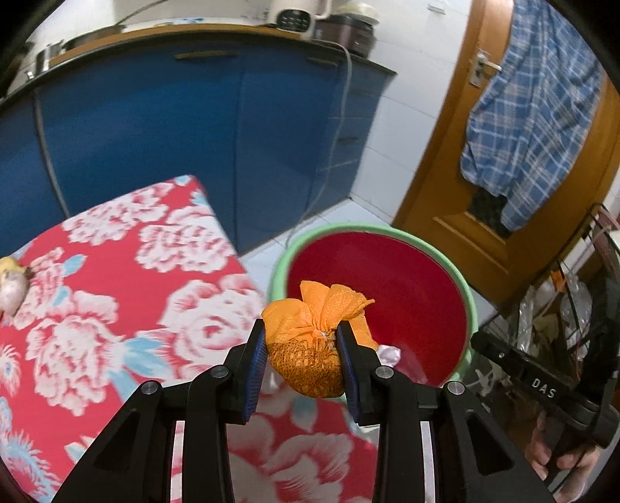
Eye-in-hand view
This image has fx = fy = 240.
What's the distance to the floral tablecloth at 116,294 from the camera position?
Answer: Its depth is about 16.8 cm.
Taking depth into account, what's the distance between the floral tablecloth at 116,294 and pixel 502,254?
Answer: My estimate is 126.8 cm.
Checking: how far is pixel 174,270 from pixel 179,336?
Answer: Somewhere around 6.7 cm.
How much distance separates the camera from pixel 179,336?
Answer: Pixel 179,336 sits about 16.0 cm away.
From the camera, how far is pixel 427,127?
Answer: 83.2 cm or so.
